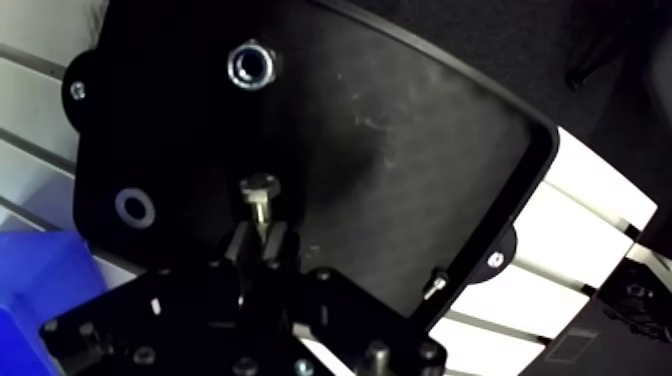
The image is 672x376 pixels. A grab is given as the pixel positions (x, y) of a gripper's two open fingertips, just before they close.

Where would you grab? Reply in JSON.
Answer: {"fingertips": [[226, 23], [287, 103]]}

